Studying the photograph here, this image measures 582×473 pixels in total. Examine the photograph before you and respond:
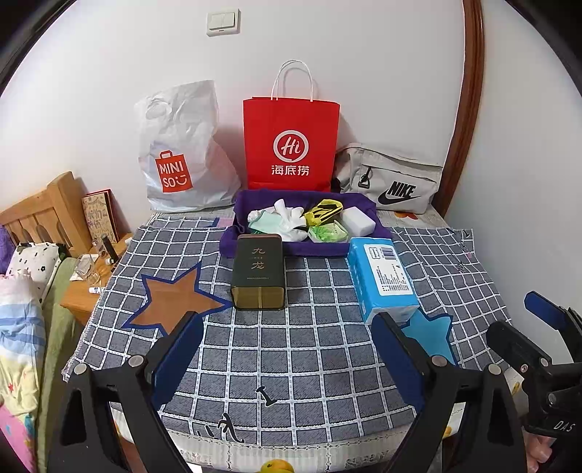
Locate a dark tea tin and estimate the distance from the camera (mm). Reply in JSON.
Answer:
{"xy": [258, 271], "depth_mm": 328}

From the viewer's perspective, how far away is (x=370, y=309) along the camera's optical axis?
1.012 ft

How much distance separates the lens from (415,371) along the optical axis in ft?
0.210

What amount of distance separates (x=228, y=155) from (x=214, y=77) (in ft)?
0.817

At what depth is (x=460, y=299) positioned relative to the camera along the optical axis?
1.204 ft

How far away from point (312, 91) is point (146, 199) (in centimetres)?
65.3

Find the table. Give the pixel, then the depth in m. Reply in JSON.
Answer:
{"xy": [327, 364], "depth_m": 0.285}

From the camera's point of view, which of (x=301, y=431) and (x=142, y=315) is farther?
(x=142, y=315)

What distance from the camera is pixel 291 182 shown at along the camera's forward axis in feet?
1.857

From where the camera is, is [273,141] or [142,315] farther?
[273,141]

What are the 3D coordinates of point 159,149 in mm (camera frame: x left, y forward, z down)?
(281, 395, -228)

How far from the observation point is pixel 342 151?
0.569m

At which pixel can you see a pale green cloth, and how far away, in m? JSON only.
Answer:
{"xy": [267, 222], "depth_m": 0.477}

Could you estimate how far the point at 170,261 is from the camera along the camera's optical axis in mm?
416

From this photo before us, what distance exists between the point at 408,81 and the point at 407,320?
67.4cm

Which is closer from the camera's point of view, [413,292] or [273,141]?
[413,292]

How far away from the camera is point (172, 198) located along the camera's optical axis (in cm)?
49.0

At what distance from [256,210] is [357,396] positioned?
460mm

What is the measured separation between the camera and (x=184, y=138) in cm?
39.0

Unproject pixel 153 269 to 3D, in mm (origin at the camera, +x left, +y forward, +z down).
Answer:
(269, 392, 32)

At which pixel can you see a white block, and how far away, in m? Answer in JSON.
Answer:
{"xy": [358, 220], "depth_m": 0.492}

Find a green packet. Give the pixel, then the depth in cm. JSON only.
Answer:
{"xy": [327, 233], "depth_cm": 45.1}
